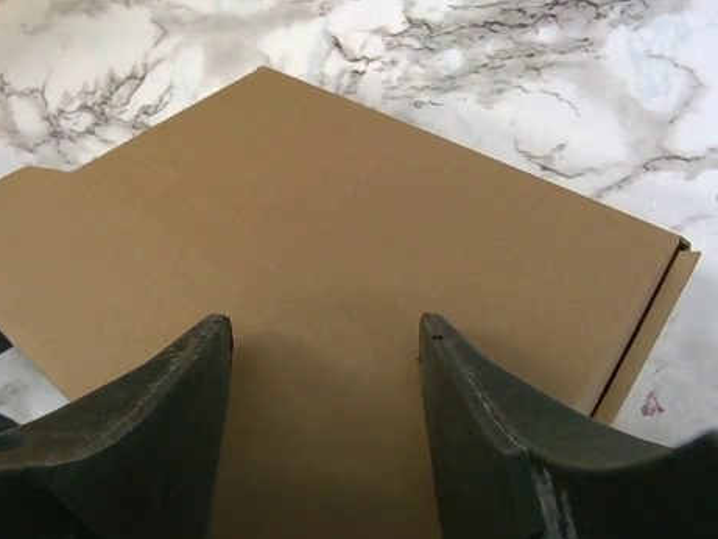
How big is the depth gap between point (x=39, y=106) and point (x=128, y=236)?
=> 0.208 meters.
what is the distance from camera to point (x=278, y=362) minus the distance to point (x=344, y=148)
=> -0.051 meters.
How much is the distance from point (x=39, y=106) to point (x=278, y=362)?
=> 0.336 meters.
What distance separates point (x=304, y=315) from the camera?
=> 0.169 meters.
